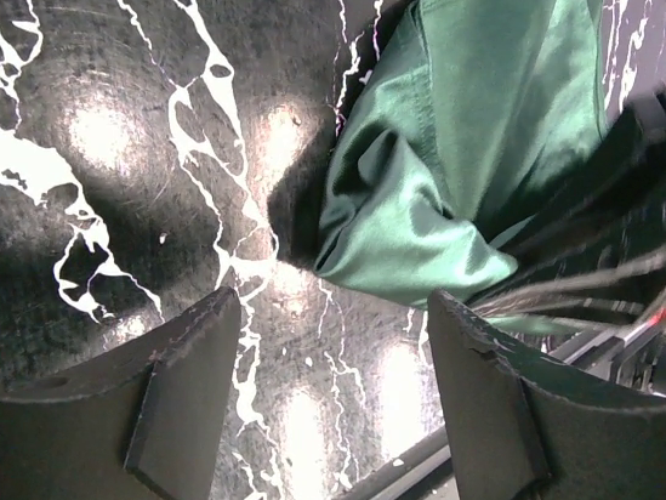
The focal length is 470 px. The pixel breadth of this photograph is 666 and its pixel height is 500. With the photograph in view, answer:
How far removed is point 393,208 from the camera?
0.579ft

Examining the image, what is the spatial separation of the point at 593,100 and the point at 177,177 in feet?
0.799

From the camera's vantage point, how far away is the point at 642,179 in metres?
0.175

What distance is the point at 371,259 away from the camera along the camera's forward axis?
0.180 m

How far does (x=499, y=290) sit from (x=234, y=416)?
13.0 cm

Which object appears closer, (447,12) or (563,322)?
(447,12)

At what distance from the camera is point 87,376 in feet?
0.255

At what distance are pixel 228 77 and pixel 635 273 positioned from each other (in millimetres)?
174

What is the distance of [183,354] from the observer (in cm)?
9.3

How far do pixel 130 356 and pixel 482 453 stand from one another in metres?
0.073

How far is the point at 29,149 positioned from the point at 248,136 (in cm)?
6.5

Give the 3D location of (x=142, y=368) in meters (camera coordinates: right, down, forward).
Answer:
(-0.033, 0.021, 0.083)

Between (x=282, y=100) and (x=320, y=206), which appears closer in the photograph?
(x=282, y=100)

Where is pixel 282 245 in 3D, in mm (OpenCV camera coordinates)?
(-20, -2, 183)

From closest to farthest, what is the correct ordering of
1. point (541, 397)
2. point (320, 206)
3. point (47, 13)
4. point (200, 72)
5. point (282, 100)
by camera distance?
1. point (541, 397)
2. point (47, 13)
3. point (200, 72)
4. point (282, 100)
5. point (320, 206)

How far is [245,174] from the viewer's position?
6.56 inches

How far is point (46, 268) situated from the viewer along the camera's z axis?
0.134 metres

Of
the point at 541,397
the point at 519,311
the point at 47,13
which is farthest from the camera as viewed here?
the point at 519,311

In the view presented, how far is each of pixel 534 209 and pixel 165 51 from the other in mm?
206

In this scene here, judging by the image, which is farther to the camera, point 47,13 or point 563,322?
point 563,322

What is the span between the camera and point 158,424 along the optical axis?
82 millimetres

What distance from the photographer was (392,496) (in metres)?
0.273

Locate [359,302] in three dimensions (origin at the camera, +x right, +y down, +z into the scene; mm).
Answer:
(12, 24, 217)
